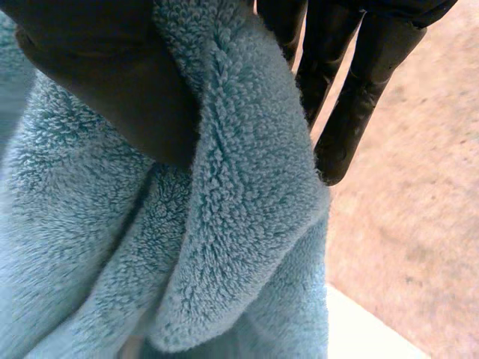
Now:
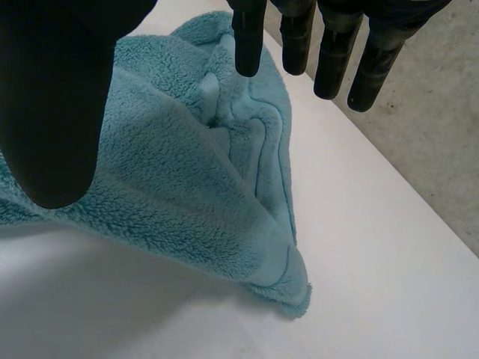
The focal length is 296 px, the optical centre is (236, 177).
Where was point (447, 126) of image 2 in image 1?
[363, 241]
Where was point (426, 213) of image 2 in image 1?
[377, 331]
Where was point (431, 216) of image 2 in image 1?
[383, 333]
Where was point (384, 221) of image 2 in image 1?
out of view
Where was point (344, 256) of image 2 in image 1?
out of view
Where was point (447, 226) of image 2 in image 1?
[401, 337]
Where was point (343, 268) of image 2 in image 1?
out of view
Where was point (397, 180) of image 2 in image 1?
[339, 303]
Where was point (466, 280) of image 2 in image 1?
out of view
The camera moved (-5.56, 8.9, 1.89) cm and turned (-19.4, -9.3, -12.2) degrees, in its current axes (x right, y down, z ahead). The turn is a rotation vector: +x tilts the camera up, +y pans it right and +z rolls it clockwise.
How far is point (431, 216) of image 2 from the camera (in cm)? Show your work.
In image 1: (383, 333)
Lens distortion: small
With the camera's turn undone = (383, 333) rotated by (19.4, 9.3, 12.2) degrees = (398, 259)
Parallax in y = 259 - 216 = 43 px
Pixels from centre = 259 - 177 = 82 px
Depth = (focal length × move down - pixels from centre × move ahead) / parallax = (296 × 8.9 - 82 × 1.89) / 43 = (2634.4 - 154.98) / 43 = 2479.42 / 43 = 57.7 cm
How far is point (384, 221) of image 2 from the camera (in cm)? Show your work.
In image 1: out of view, so can't triangulate
Depth by eye ≈ 48.0 cm
